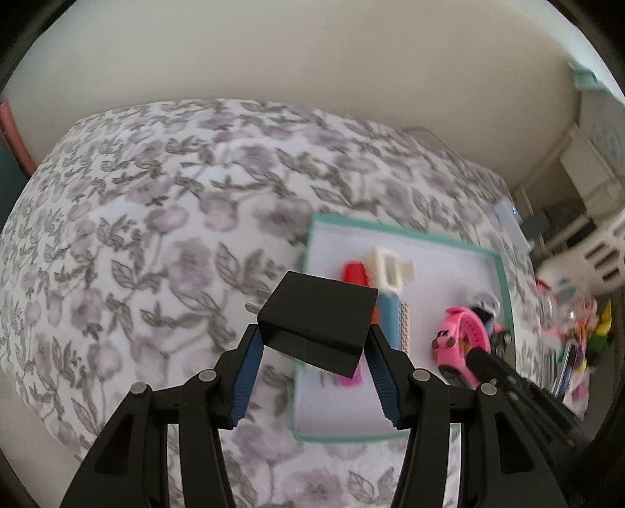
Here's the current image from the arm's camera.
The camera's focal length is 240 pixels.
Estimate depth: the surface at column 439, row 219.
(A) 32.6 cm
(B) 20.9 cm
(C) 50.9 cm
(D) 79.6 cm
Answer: (A) 32.6 cm
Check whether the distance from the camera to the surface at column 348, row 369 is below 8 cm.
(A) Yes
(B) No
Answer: (B) No
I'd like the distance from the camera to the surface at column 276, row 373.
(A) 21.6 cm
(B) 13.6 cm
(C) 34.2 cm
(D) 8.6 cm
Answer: (A) 21.6 cm
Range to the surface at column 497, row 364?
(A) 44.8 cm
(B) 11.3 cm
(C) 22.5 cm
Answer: (B) 11.3 cm
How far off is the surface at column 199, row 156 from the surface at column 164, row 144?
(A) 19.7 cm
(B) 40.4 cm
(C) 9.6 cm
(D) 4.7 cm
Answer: (C) 9.6 cm
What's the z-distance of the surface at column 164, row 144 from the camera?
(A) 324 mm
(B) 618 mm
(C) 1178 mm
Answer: (A) 324 mm
